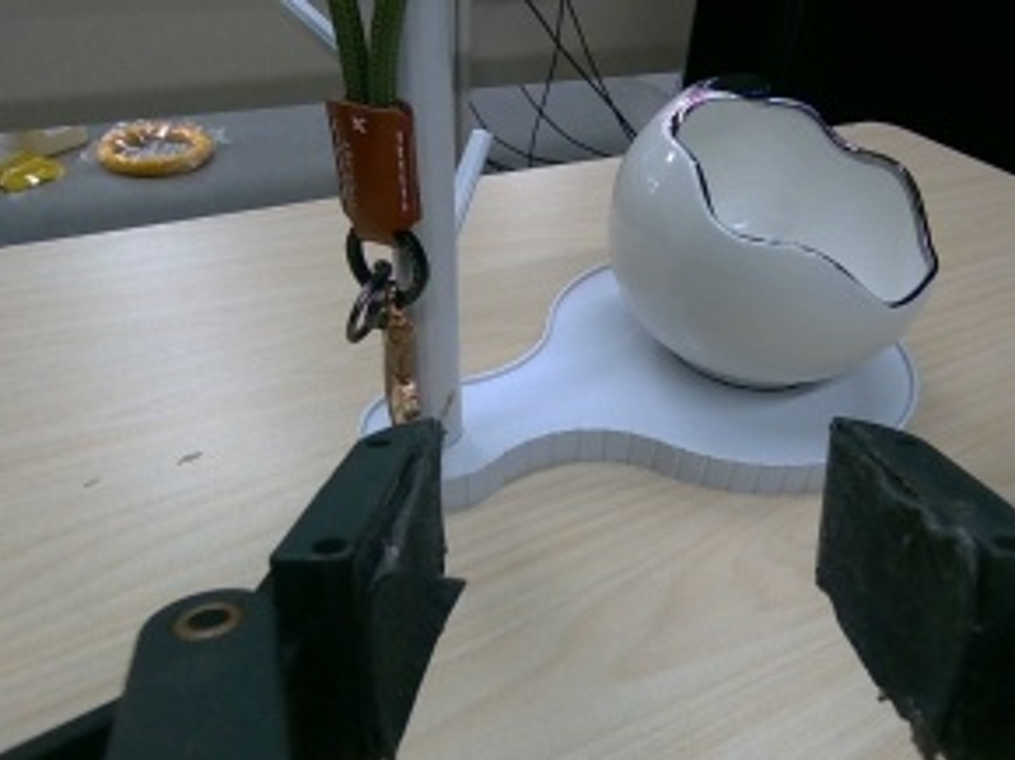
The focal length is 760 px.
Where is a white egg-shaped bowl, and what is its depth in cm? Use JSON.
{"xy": [771, 250], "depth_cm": 25.3}
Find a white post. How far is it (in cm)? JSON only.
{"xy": [428, 47], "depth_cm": 19.0}
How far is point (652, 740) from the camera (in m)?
0.21
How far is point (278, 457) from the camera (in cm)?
28.6
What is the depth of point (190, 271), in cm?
38.4
